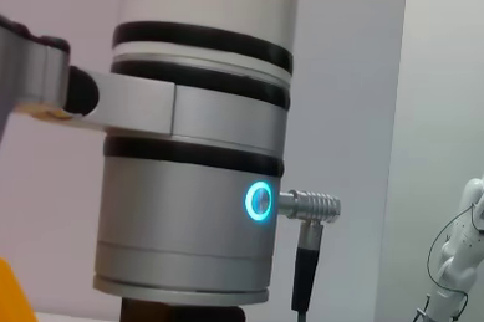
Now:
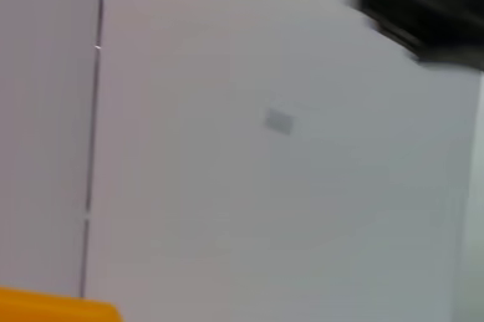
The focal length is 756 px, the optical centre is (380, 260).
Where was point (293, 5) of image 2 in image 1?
out of view
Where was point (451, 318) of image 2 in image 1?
[379, 266]
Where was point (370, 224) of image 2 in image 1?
[293, 170]
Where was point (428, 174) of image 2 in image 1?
[352, 116]
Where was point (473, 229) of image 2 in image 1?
[405, 179]
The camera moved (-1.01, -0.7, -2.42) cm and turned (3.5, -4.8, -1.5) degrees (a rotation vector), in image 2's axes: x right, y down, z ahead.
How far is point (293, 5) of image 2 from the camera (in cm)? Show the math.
In image 1: out of view, so can't triangulate
Depth ≈ 77.4 cm
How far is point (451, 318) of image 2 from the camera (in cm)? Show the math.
In image 1: (379, 266)
Lens distortion: small
Without the rotation = (379, 266) rotated by (-3.5, 4.8, 1.5) degrees = (442, 313)
Parallax in x = 442 - 451 = -9 px, too small to triangulate
Depth ≈ 78.1 cm
